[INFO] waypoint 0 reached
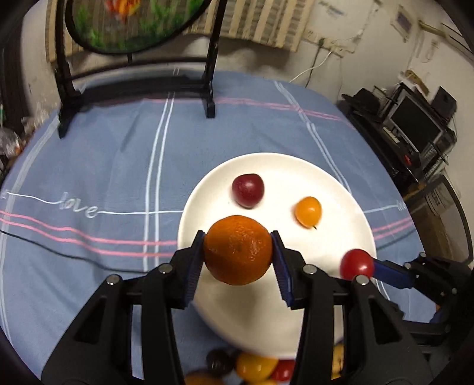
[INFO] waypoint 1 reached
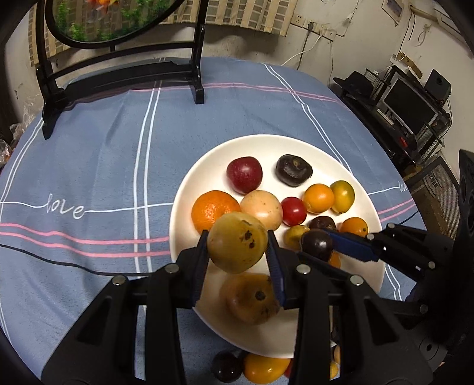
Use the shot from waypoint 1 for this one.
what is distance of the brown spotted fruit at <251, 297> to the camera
Around 0.117 m.
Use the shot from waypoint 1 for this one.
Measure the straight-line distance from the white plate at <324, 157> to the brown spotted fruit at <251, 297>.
About 0.208 m apart.
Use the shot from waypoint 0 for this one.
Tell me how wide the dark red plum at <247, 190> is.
Roughly 0.038 m.
